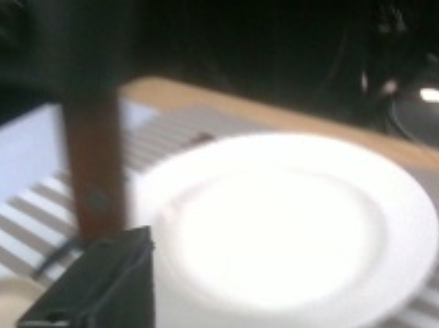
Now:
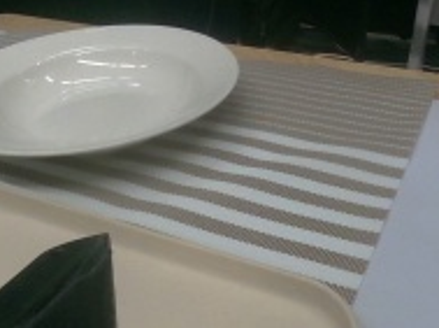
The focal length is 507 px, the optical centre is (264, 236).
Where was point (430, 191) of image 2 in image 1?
out of view
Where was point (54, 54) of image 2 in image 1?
[218, 167]
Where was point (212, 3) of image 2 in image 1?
[342, 39]
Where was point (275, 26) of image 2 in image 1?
[402, 61]
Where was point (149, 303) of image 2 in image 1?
out of view
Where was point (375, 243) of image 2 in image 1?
out of view
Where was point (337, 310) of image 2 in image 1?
out of view
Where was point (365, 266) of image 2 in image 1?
out of view
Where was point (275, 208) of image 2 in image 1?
out of view
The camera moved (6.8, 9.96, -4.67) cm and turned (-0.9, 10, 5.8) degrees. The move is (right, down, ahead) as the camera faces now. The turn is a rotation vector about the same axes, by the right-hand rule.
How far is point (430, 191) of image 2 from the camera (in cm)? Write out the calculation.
Match in image 1: out of view, so can't triangulate
Depth by eye ≈ 30.7 cm
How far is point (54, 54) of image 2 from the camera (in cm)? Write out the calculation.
Match in image 1: (218, 167)
Lens distortion: small
Without the rotation = (218, 167) rotated by (0.9, -10, -5.8) degrees = (119, 166)
Parallax in y = 166 - 54 = 112 px
Pixels from centre = 166 - 236 = -70 px
Depth = (focal length · move down - pixels from centre · move ahead) / parallax = (507 · 9.96 - (-70) · (-4.67)) / 112 = (5049.72 - 326.9) / 112 = 4722.82 / 112 = 42.2 cm
